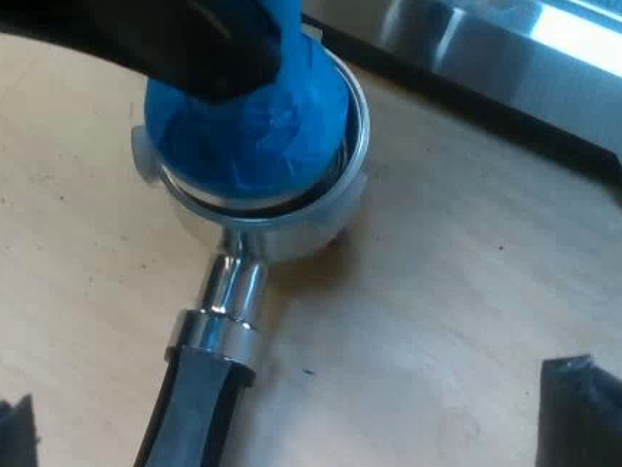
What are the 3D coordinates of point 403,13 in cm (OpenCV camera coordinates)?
(2.9, -7.0, 28.2)

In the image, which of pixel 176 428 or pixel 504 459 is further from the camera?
pixel 504 459

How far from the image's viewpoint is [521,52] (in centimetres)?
26.9

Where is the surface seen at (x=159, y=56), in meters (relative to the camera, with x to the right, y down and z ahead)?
(-0.029, -0.034, 0.168)

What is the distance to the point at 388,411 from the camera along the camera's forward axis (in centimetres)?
26.3

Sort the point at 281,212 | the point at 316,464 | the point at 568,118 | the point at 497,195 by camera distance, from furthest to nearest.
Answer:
the point at 497,195
the point at 568,118
the point at 316,464
the point at 281,212

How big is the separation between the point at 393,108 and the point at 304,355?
99mm

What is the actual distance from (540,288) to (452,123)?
0.07m

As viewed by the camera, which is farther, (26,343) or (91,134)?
(91,134)

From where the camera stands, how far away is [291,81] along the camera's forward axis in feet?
0.64

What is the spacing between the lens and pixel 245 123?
0.20 m

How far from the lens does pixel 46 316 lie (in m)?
0.28

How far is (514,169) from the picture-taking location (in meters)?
0.30

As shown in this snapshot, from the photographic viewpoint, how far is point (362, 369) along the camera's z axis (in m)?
0.27

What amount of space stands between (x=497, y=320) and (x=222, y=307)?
90mm

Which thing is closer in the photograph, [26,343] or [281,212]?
[281,212]

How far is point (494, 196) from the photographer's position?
0.983 ft

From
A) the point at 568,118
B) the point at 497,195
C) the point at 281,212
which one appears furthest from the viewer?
the point at 497,195

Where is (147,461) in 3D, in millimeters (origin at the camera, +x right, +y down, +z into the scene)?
(-42, 59, 224)

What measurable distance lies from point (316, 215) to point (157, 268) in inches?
3.17

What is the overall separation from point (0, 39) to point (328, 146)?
179 millimetres

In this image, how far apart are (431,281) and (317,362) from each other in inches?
1.81

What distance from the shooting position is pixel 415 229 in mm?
293
